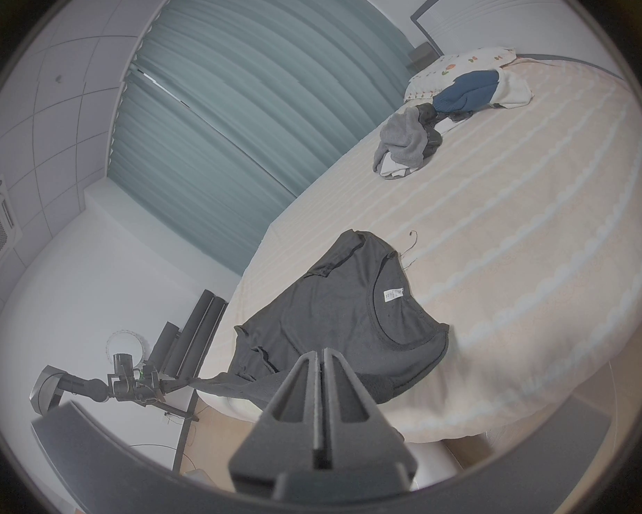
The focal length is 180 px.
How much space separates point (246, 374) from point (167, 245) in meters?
2.52

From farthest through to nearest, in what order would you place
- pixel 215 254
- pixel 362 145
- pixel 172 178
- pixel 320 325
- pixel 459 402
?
pixel 215 254, pixel 172 178, pixel 362 145, pixel 320 325, pixel 459 402

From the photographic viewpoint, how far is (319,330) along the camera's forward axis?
0.33 m

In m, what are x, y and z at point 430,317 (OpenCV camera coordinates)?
(0.138, 0.076, 0.199)

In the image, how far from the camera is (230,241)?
222.3cm

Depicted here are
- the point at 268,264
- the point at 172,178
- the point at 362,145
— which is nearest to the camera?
the point at 268,264

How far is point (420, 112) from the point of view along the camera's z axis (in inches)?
15.66

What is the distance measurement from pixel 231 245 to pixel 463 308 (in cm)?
252.4

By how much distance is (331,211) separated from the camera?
2.261ft

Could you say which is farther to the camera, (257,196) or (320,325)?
(257,196)

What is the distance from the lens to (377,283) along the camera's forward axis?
0.30m

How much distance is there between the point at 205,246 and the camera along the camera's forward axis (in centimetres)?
228.7

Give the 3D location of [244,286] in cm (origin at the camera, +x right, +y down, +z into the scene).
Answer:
(-46.2, 17.9, 102.4)

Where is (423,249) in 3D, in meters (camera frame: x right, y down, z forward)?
(0.168, -0.012, 0.272)

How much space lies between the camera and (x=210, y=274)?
2322mm

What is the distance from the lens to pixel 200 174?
1.57m

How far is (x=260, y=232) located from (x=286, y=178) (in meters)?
0.77

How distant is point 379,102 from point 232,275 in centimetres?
280.6

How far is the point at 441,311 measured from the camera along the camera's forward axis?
0.641 ft

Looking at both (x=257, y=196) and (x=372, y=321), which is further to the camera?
(x=257, y=196)

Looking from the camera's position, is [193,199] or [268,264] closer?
[268,264]

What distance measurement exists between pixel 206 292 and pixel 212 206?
3.738 feet

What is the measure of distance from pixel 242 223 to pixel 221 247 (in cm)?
60.9
